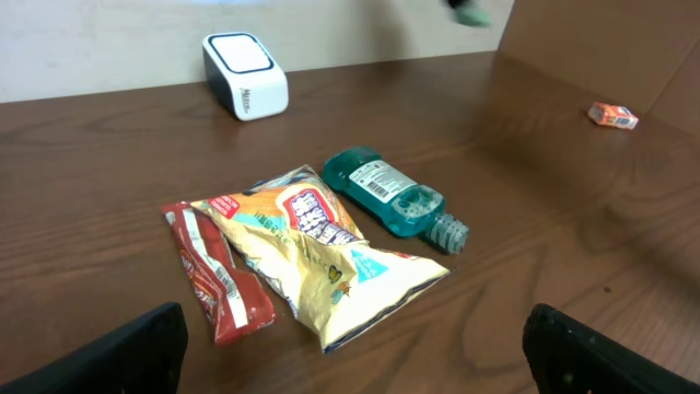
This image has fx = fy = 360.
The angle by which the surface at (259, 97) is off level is 87°.
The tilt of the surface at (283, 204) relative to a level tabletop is 26°.
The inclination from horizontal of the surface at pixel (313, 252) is 67°.
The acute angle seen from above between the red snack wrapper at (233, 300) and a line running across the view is 56°.
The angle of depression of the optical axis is 39°.
